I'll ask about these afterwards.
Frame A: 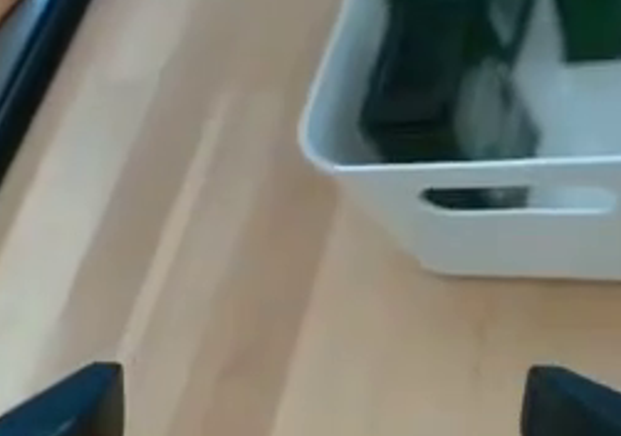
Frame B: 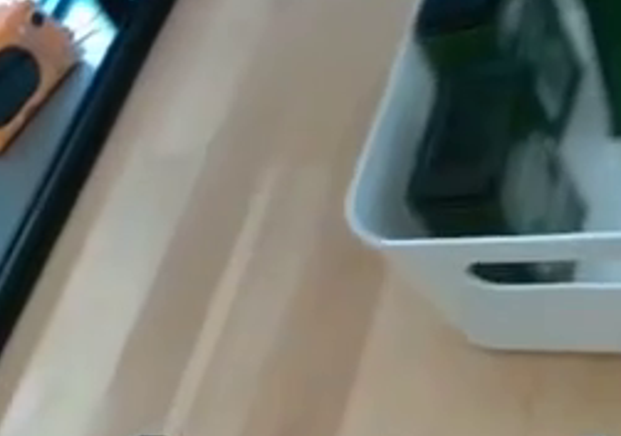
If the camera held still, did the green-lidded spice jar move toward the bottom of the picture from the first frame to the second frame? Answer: yes
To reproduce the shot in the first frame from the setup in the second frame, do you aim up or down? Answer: down
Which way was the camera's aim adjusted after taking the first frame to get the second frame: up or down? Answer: up
